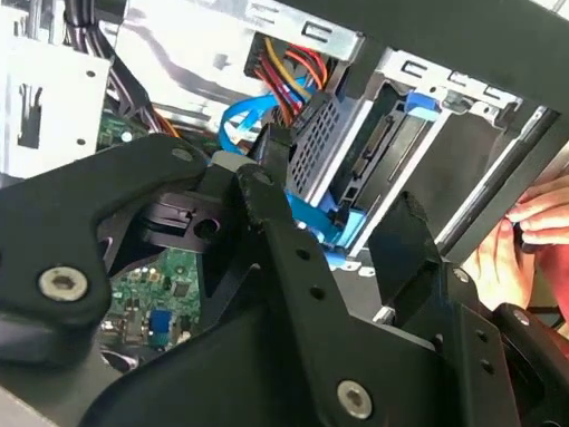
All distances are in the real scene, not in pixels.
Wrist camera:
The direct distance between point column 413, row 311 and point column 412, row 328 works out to 1 cm.
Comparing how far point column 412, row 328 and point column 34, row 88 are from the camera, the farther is point column 34, row 88.
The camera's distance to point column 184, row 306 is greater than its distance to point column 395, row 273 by 36 cm.
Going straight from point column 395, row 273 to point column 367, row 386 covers 7 cm.
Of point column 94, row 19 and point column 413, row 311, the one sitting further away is point column 94, row 19.
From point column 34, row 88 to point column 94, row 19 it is 4 cm.
